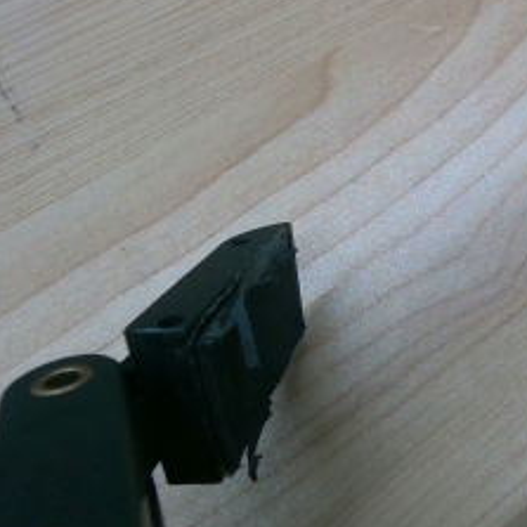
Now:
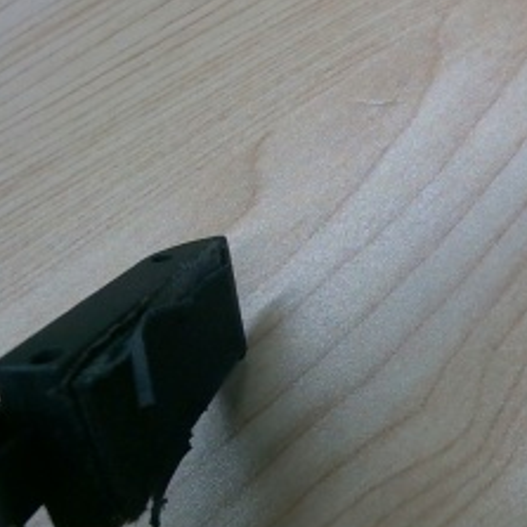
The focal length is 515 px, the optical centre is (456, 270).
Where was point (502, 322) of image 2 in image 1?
out of view
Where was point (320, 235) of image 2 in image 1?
[379, 125]
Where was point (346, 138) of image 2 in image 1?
[403, 54]
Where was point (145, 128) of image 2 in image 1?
[234, 39]
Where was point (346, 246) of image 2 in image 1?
[401, 134]
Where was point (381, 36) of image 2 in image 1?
out of view
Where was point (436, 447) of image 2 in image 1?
[472, 286]
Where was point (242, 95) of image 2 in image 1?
[316, 18]
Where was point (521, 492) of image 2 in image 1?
out of view
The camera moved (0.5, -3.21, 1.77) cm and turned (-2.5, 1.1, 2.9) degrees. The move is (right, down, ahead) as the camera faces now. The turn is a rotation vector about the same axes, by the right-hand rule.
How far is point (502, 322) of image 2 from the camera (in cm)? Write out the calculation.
In image 1: out of view, so can't triangulate
Estimated depth ≈ 9.7 cm
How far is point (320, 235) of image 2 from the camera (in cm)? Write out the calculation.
In image 1: (379, 125)
Lens distortion: small
With the camera's turn undone = (379, 125) rotated by (2.5, -1.1, -2.9) degrees = (360, 104)
Disparity in y = 104 − 235 = -131 px
Pixels from centre = 104 − 270 = -166 px
Depth = (focal length × move down − pixels from centre × move ahead) ÷ disparity = (515 × (-3.21) − (-166) × 1.77) ÷ (-131) = (-1653.15 − (-293.82)) ÷ (-131) = -1359.33 ÷ (-131) = 10.4 cm
